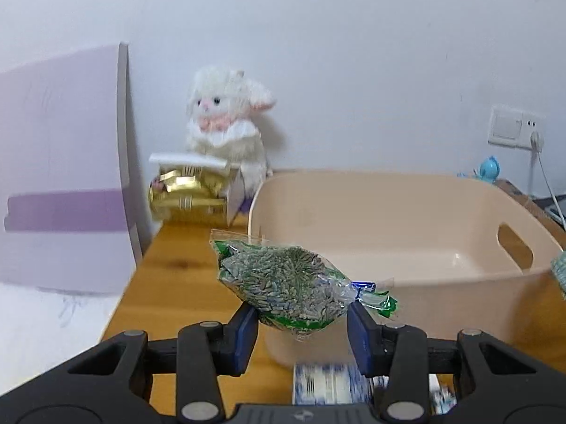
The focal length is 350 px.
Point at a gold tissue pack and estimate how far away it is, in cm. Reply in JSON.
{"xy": [192, 187], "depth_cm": 51.2}
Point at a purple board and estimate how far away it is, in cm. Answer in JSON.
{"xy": [27, 147], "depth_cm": 57.2}
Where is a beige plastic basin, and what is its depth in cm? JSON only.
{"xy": [463, 252], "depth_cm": 44.9}
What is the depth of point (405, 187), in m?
0.419
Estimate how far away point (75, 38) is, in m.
0.541
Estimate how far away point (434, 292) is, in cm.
23.9
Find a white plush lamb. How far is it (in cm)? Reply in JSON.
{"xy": [223, 100], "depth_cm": 54.8}
